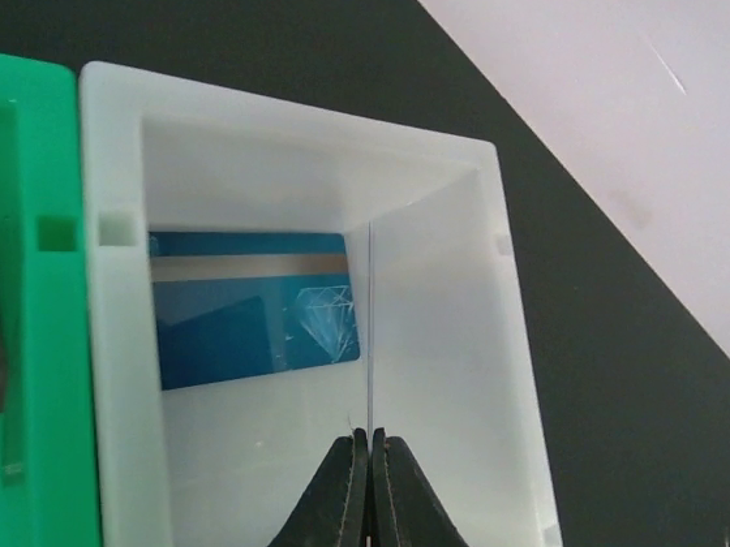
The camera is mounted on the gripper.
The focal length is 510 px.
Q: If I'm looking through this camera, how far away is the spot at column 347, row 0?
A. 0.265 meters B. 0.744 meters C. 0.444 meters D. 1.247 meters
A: A. 0.265 meters
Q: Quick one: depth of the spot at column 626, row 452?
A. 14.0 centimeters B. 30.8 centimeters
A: B. 30.8 centimeters
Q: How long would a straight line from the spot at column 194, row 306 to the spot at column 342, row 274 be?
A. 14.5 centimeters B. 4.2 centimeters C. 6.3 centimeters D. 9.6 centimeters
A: C. 6.3 centimeters
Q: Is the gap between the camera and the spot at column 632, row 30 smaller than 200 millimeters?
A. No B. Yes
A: A. No
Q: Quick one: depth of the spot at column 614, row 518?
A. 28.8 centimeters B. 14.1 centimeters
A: A. 28.8 centimeters
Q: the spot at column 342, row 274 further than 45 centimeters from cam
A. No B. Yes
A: A. No
